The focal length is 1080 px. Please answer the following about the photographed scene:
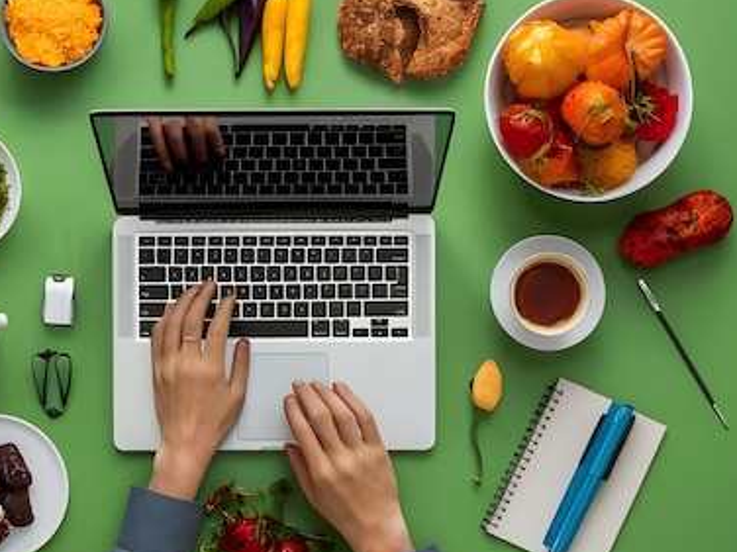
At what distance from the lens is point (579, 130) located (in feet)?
4.20

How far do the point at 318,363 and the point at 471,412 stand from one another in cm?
21

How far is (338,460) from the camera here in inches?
52.1

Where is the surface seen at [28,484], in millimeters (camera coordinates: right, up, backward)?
(-428, -263, -1332)

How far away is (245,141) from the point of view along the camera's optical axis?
127cm

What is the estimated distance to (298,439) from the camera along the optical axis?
1.33m

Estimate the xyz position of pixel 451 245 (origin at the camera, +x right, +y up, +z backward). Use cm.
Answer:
(11, 4, -141)

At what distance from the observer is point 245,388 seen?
4.44 feet

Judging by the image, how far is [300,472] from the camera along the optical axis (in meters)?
1.35

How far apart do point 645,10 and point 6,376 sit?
92cm

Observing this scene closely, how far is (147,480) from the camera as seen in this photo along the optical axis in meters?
1.37

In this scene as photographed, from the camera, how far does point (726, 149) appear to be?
57.1 inches

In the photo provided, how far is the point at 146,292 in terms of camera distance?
4.42 ft

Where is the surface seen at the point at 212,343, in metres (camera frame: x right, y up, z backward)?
(-0.19, -0.08, -1.33)

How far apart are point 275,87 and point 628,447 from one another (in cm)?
65

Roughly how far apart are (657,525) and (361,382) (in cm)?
42

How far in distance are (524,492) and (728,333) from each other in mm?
335

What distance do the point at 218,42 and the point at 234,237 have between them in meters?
0.27
